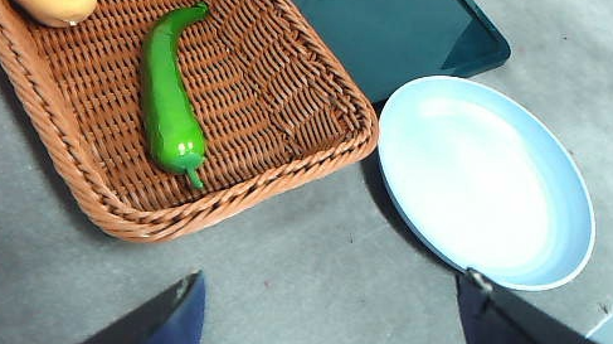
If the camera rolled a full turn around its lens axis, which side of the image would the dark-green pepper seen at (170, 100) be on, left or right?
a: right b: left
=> b
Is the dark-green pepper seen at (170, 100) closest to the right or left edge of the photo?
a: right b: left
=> b
